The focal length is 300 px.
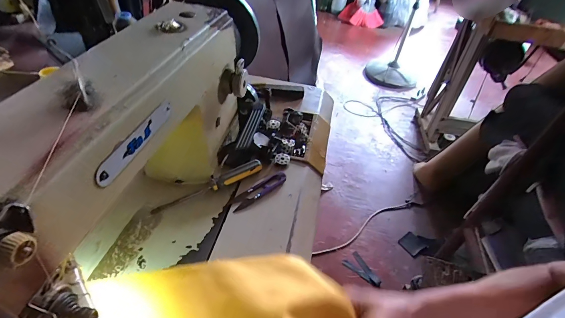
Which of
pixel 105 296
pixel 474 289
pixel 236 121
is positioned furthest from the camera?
pixel 236 121

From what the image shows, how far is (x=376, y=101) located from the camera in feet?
7.219

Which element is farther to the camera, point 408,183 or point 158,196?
point 408,183

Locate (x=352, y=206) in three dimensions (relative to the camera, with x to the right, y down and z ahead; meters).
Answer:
(0.343, 0.233, 1.469)

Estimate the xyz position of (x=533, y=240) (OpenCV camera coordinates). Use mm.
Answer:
(602, 196, 717)

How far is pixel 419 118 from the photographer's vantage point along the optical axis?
2.014 metres

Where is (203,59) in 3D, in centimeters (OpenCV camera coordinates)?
(-9.6, -12.1, 36.4)

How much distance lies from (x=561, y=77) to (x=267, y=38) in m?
1.060

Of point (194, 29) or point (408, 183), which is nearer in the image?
point (194, 29)

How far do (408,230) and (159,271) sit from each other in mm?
1296

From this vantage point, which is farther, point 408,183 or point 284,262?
point 408,183

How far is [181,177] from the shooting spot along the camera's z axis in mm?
449

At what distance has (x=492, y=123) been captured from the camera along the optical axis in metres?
1.113

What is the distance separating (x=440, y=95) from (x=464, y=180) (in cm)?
62.9

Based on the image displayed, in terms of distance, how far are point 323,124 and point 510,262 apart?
2.392ft

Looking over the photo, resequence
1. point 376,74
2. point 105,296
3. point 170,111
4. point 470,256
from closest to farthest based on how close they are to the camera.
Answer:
point 170,111 → point 105,296 → point 470,256 → point 376,74

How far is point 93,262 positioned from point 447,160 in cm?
147.8

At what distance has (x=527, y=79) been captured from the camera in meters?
2.228

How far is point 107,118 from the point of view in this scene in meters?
0.222

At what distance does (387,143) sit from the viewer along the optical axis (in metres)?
1.853

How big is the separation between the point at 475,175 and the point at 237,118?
131.5cm

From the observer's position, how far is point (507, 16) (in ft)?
4.080

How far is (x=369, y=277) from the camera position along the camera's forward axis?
1.189 metres
